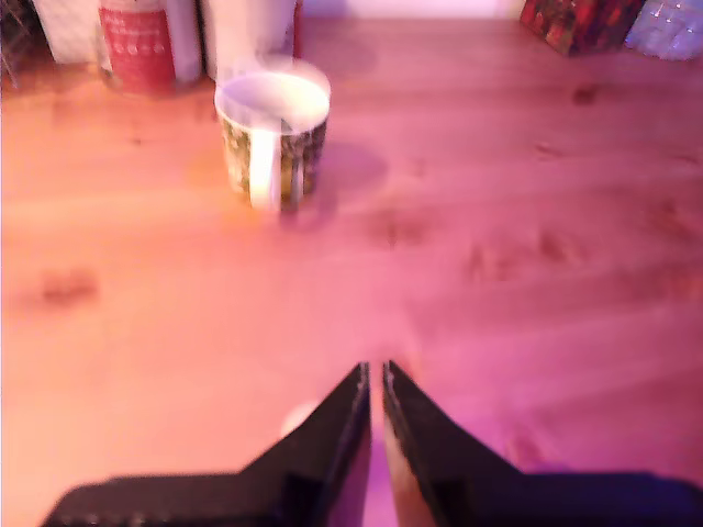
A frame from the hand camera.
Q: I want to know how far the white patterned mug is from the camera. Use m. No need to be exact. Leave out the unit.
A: 0.41
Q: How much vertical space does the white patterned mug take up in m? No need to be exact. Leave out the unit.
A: 0.08
